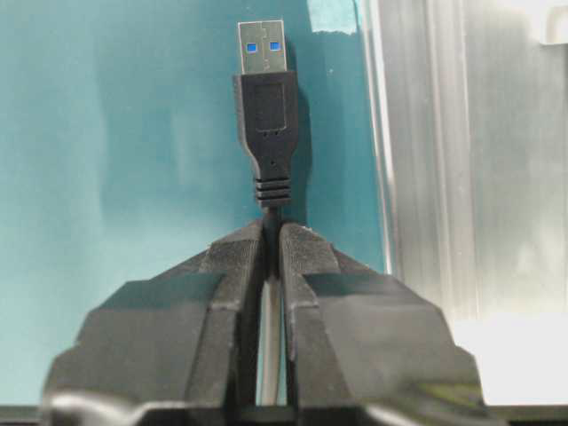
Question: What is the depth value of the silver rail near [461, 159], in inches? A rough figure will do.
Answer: Looks like 6 inches.

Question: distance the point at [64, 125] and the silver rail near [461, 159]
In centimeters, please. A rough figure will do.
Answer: Best guess: 10 centimeters.

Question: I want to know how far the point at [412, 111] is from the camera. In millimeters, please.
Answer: Looks like 143 millimeters.

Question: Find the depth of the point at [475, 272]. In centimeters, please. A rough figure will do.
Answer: I'd say 16 centimeters.

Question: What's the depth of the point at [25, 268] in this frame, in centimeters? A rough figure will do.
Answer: Close to 17 centimeters.

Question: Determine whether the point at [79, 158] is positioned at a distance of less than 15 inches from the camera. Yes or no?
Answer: Yes

